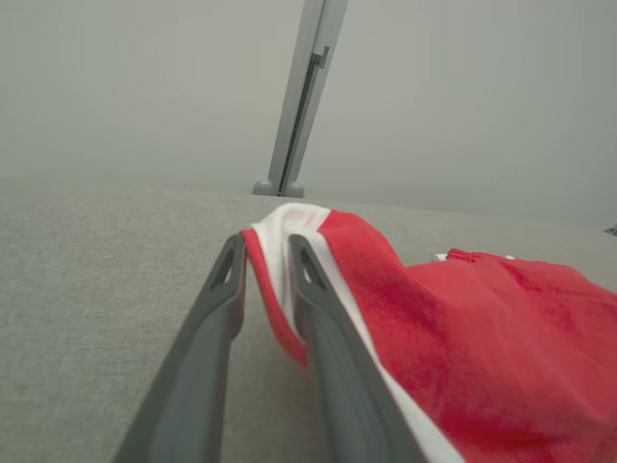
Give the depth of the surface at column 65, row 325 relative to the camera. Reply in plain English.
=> The distance from the camera to the surface at column 65, row 325 is 171 mm.
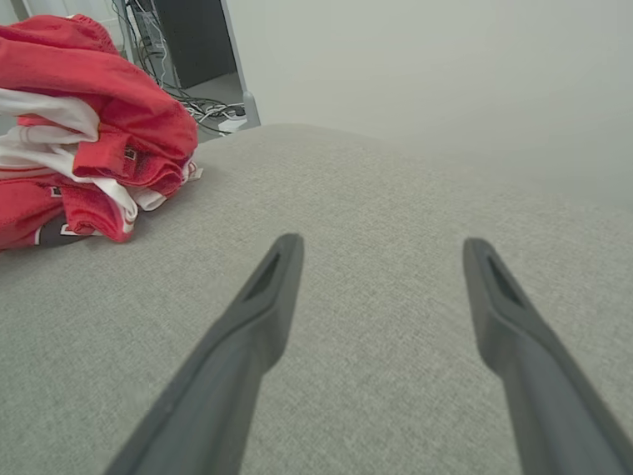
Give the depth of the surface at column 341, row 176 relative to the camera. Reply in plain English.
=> The distance from the camera to the surface at column 341, row 176 is 387 mm.
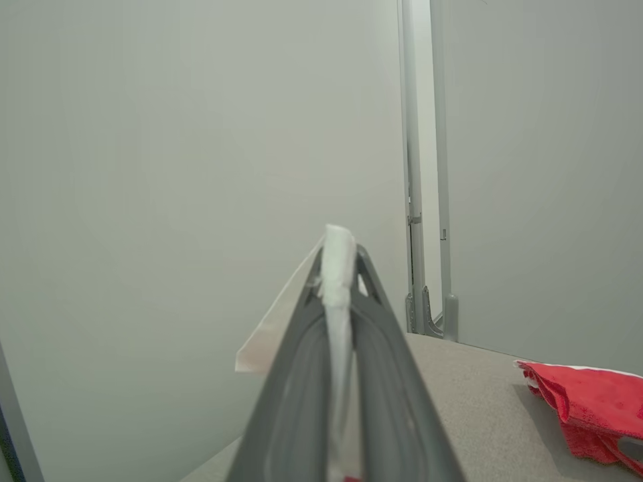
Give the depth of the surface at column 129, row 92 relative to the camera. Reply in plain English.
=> The distance from the camera to the surface at column 129, row 92 is 506 mm.
